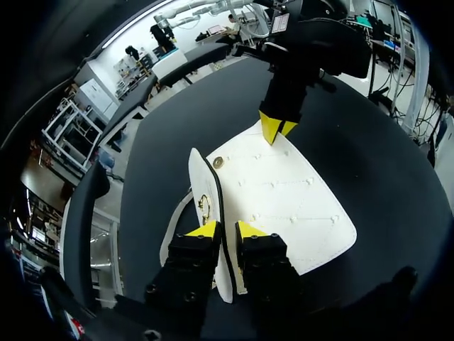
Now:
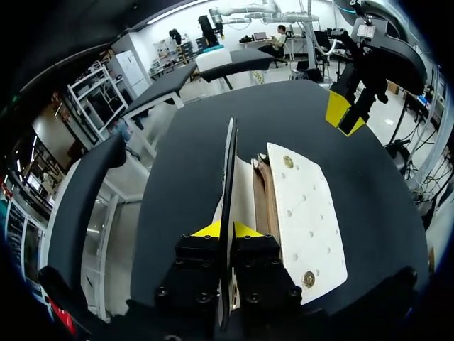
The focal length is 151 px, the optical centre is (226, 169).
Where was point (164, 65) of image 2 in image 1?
[128, 84]
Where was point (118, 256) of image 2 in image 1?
hidden
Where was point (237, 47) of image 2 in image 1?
[194, 46]
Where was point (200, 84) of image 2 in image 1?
[167, 92]
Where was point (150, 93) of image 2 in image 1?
[118, 114]
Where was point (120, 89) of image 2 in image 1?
[92, 119]
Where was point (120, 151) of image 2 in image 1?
[102, 178]
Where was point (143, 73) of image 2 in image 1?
[111, 97]
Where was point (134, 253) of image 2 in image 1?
[124, 274]
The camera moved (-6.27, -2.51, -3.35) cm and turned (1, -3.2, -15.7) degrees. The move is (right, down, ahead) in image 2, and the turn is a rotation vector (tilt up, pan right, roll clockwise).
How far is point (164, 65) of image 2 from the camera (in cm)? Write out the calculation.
Match in image 1: (128, 84)
Lens distortion: too large to triangulate
Depth ≈ 388.0 cm
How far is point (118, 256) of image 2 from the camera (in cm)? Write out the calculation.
Match in image 1: hidden, so can't triangulate
Depth ≈ 106.7 cm
